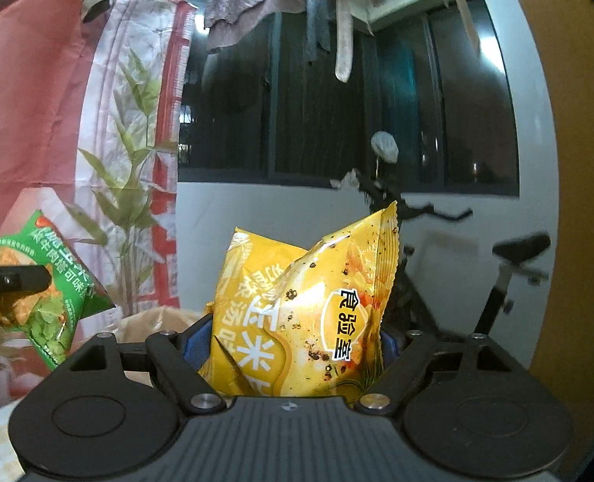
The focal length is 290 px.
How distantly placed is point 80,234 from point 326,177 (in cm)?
137.9

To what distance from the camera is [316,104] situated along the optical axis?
1.64 m

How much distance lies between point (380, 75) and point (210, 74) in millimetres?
1194

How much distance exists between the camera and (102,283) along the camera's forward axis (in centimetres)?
61.3

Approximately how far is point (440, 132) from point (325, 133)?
0.69 m

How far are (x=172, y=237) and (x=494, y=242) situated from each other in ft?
4.23

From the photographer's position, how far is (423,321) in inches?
42.58

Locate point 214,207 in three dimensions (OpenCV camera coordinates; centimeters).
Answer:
(-35.8, -14.9, 121.1)

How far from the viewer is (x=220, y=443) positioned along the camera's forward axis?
0.135 ft

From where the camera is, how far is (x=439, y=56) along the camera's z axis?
131.0 centimetres

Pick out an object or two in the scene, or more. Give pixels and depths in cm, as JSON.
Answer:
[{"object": "yellow snack bag", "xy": [309, 317], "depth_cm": 10.1}, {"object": "exercise bike", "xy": [493, 308], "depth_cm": 84.1}]

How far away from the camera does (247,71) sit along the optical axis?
138.0cm

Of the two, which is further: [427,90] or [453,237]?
[427,90]

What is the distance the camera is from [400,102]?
1.68 metres

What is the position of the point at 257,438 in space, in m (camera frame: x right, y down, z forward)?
(-0.007, 0.036, 0.044)

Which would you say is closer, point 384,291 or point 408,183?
point 384,291

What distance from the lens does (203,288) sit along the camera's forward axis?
3.921ft

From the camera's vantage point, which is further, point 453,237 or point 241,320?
point 453,237
